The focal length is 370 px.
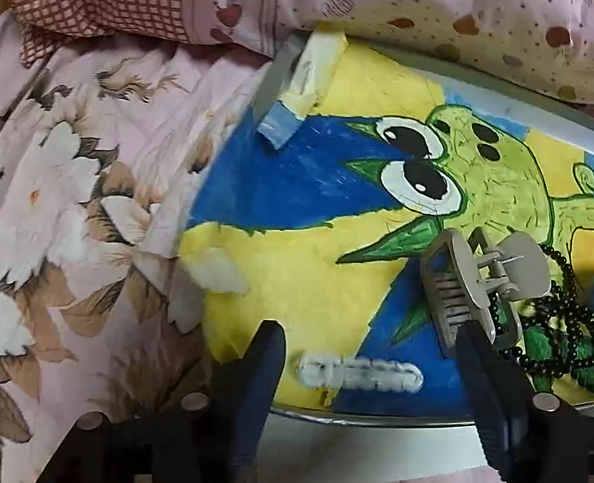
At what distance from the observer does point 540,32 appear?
0.184 metres

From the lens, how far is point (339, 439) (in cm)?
14.3

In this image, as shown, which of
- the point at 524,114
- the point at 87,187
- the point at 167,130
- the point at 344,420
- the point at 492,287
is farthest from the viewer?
the point at 524,114

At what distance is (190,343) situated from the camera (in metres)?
0.162

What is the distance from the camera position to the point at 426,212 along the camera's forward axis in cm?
21.3

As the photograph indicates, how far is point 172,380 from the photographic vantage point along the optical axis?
5.91 inches

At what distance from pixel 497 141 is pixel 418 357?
19.7 centimetres

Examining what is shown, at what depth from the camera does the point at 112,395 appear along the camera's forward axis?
0.132 meters

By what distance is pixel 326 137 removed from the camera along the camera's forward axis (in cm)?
23.6

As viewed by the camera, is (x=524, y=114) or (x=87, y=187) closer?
(x=87, y=187)

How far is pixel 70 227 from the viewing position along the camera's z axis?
18.2 centimetres

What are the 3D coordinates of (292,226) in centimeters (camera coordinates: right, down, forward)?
(-0.2, -0.8, 19.5)

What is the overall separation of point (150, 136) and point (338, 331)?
0.168m

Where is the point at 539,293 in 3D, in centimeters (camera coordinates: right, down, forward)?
(10.5, 2.4, 13.8)

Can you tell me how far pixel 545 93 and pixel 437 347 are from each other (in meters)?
0.246

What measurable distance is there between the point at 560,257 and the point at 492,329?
0.381 ft

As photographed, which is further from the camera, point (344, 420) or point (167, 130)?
point (167, 130)

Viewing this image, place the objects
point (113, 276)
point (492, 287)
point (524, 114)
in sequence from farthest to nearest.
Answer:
point (524, 114) → point (113, 276) → point (492, 287)

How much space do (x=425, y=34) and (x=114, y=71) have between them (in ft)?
0.803

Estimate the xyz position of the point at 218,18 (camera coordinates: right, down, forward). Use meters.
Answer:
(-0.061, -0.151, 0.221)

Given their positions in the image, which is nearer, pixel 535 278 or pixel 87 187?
pixel 535 278

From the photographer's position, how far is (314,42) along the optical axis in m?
0.235

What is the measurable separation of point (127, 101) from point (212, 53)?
3.17 inches
